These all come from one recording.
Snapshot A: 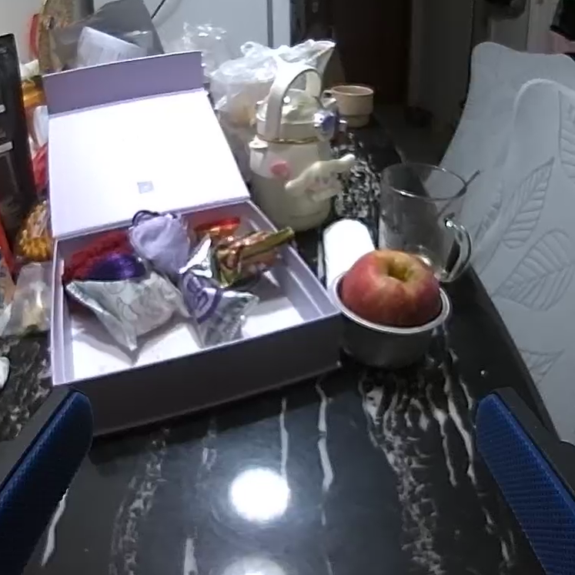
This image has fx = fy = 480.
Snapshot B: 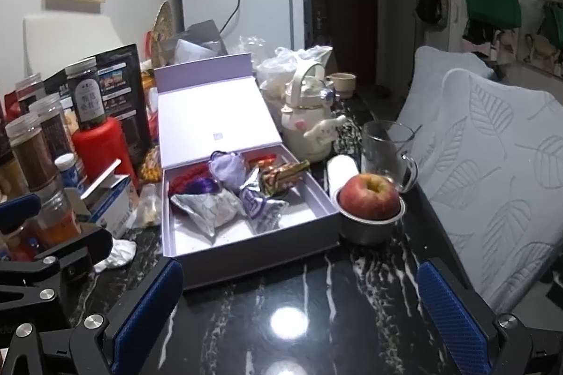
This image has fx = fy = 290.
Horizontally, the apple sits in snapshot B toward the right.
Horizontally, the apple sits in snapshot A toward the right.
